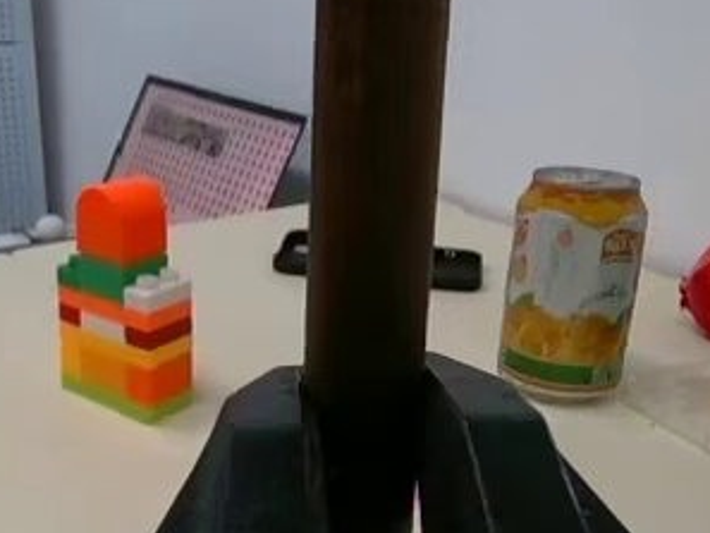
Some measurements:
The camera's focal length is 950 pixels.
camera-nearest of the point at (180,168) and the rod at pixel (383,46): rod at pixel (383,46)
camera-nearest of the point at (359,180) and the point at (708,376): point at (359,180)
range to the point at (235,431) (cm): 7.8
the rod at pixel (383,46) to the point at (340,244) dist (cm): 1.8
the point at (359,180) to the point at (180,168) straight line (cm): 99.1
measured depth of the point at (429,510) (cm): 8.3
distance from camera to the point at (350,271) (cm): 8.8
real distance the point at (429,510) to the point at (350,271) (cm): 2.3
